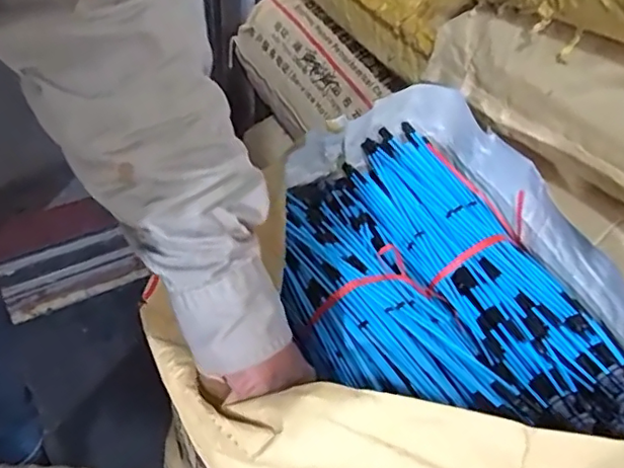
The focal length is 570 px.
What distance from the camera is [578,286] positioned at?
43.9 centimetres

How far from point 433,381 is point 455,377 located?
0.051ft

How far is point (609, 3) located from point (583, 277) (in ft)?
0.70

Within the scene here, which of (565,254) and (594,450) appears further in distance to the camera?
(565,254)

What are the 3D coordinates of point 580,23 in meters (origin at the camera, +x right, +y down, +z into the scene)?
(0.232, -0.181, 0.492)

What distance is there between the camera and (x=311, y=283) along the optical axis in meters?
0.46

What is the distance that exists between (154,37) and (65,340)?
0.97m

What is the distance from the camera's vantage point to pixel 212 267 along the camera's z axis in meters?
0.33

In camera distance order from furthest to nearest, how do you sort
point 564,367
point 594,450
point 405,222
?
point 405,222
point 564,367
point 594,450

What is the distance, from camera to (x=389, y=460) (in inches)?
12.00

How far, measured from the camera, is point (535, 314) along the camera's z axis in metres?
0.42

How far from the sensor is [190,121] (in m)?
0.31

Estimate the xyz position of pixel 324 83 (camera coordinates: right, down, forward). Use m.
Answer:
(0.019, -0.226, 0.860)

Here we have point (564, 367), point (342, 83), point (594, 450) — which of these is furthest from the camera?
point (342, 83)

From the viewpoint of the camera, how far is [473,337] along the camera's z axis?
0.43m

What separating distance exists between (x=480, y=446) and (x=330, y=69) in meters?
0.66

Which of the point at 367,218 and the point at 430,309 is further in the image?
the point at 367,218

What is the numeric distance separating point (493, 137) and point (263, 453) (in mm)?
328

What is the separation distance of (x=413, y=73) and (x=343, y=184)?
0.21 meters

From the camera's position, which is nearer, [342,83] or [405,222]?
[405,222]

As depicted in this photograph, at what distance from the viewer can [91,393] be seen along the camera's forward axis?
42.61 inches

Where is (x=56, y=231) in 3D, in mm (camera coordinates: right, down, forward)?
(-602, -6, 1345)

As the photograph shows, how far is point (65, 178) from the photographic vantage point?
1.63m
